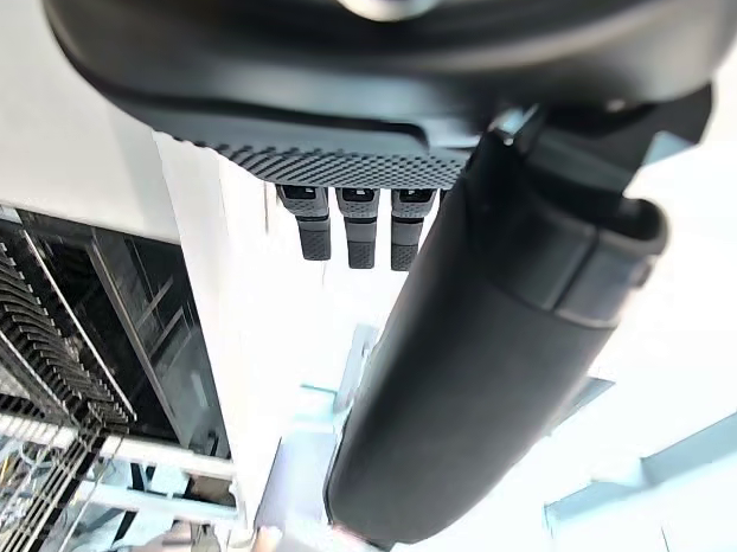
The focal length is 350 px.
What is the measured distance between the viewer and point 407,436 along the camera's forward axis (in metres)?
0.065

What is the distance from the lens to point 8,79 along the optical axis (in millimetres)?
264

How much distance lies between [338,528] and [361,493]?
1.21 inches

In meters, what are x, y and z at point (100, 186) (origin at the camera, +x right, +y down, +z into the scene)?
(-0.228, -0.076, 0.319)

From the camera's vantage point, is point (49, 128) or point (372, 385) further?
point (49, 128)

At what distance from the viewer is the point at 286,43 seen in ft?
0.141

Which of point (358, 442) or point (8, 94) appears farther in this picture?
point (8, 94)

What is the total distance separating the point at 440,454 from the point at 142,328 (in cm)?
49.7

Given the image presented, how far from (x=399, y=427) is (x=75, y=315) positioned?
0.593 m

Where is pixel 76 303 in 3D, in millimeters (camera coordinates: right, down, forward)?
(-378, 37, 480)

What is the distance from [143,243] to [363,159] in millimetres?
355

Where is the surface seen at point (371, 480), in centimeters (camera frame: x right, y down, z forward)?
(0.1, 4.3, 7.3)

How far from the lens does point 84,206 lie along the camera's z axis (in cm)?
33.9

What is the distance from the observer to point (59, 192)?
1.086ft

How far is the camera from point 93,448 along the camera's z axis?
68.2 centimetres

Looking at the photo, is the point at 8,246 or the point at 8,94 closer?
the point at 8,94

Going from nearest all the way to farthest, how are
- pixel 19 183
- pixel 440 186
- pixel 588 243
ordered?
pixel 588 243 → pixel 440 186 → pixel 19 183

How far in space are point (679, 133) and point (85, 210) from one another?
422 mm

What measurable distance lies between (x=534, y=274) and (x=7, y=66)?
1.230ft

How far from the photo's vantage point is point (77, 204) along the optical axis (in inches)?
13.31

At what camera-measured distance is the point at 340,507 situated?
0.083 metres

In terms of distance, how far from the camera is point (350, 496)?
0.079 m

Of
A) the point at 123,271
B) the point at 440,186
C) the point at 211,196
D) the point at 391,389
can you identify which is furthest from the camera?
the point at 123,271
